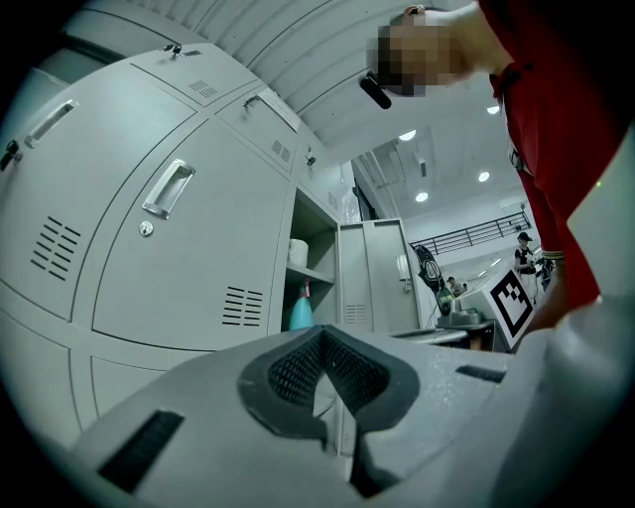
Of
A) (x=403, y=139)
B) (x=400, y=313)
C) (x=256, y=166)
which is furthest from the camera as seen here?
(x=403, y=139)

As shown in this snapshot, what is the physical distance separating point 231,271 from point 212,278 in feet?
0.110

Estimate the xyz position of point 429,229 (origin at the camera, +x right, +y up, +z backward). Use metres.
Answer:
(4.296, 0.913, -5.025)

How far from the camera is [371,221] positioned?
56.9 centimetres

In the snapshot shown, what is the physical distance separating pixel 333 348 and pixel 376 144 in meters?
1.893

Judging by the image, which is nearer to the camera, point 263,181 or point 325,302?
point 263,181

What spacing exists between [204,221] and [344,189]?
3.201ft

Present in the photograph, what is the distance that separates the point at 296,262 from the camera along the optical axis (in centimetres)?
45.1

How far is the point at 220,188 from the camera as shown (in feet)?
0.774

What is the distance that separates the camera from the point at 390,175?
14.269 feet

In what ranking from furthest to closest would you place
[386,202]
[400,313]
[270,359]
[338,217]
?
[386,202], [338,217], [400,313], [270,359]

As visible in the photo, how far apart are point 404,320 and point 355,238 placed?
1.118ft

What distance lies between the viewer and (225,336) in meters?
0.190

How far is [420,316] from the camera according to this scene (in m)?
0.399

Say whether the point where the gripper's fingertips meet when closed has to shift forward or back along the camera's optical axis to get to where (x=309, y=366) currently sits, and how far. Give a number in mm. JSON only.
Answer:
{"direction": "back", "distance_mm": 25}

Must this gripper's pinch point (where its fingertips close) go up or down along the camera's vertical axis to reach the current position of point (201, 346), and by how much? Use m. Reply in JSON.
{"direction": "down", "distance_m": 0.078}

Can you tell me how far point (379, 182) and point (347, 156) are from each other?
142.11 inches

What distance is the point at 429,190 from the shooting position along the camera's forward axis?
452.3 cm

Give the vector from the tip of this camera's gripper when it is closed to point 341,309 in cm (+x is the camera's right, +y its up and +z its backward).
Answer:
(7.1, -13.6, -37.5)

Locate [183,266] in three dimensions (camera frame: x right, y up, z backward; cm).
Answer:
(-18.9, -1.9, -16.7)

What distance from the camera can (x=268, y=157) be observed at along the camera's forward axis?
35.6cm

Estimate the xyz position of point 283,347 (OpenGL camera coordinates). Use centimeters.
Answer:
(-2.1, -5.5, -7.8)

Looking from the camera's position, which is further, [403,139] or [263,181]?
[403,139]

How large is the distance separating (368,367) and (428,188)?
632.8 cm

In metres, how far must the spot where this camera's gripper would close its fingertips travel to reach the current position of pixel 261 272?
0.201

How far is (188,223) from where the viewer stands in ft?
0.598

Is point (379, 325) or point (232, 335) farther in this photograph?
point (379, 325)
